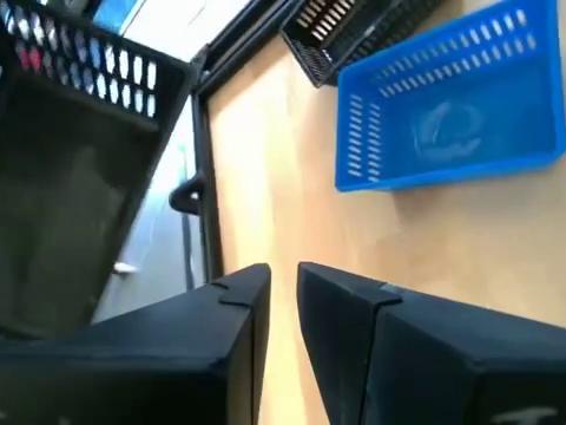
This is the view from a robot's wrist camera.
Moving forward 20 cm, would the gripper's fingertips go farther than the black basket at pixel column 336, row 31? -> No.
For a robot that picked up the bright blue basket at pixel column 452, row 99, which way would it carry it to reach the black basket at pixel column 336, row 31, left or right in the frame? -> left
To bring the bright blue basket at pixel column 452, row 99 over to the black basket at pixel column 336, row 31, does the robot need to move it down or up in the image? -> up
